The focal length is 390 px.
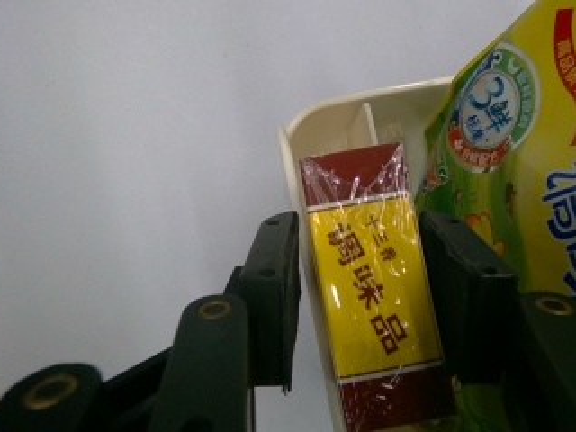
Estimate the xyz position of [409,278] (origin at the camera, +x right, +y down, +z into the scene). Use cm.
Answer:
(2.7, 1.4, 8.5)

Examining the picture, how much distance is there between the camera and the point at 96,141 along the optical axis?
0.210m

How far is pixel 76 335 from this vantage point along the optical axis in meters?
0.201

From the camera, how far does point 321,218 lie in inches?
3.54

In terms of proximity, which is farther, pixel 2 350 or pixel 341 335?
pixel 2 350

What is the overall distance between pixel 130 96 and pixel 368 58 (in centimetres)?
13.0

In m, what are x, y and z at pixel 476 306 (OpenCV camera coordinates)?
(0.034, 0.017, 0.068)

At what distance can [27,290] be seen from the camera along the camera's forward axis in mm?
203

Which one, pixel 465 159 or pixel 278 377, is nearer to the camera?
pixel 278 377

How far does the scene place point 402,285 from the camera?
0.085 m

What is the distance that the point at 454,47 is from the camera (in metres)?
0.220

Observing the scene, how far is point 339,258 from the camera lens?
88mm

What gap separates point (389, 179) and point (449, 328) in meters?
0.035

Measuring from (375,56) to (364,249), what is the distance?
0.546ft

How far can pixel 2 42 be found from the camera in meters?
0.213

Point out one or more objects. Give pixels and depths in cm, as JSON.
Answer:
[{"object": "yellow-and-red box", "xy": [373, 285], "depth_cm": 8.6}, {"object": "yellow pouch", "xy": [575, 180], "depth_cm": 8.3}]

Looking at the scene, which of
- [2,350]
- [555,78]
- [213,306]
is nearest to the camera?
[213,306]

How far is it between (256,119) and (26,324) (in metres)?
0.152
